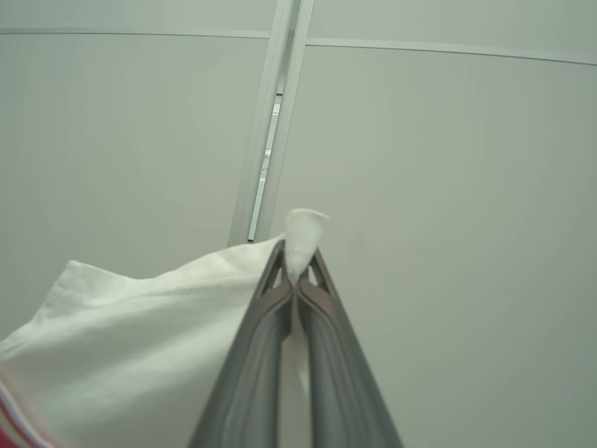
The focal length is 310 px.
Query: Can you tell how far the surface at 544,279 is from the camera? [mm] Leave out the unit.
Result: 554
Query: Can you tell how far the surface at 351,219 is from the camera? [mm] Leave out the unit.
Result: 606
Query: Can you tell how far the surface at 78,58 is from the camera? [mm] Leave out the unit.
Result: 708
Query: Can you tell how far the surface at 51,100 is from the camera? [mm] Leave out the unit.
Result: 697
Query: Can you tell how far the surface at 326,27 is from the camera? [mm] Leave out the unit.
Result: 667
Query: Can you tell how far the surface at 347,225 is from the camera? [mm] Leave out the unit.
Result: 605
Query: How far are the surface at 544,279 and the surface at 78,58 from each other? [mm] Leave out the unit.
Result: 1109
